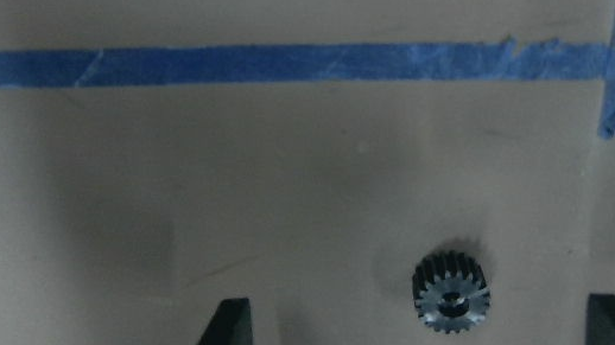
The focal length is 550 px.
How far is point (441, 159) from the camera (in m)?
0.153
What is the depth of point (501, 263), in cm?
16.5
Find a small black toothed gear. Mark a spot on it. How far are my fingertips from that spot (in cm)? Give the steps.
Where the fingertips would meet: pixel (415, 308), depth: about 16.0 cm
Small black toothed gear: pixel (452, 293), depth: about 16.0 cm
Forward = object depth - fingertip depth = 16.0 - 16.0 = 0.0 cm
Right of the fingertips: about 1.1 cm
Down from the fingertips: about -0.5 cm
Total distance = sqrt(forward^2 + right^2 + down^2) = sqrt(0.0^2 + 1.1^2 + (-0.5)^2) = 1.2 cm
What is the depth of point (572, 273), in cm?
16.7
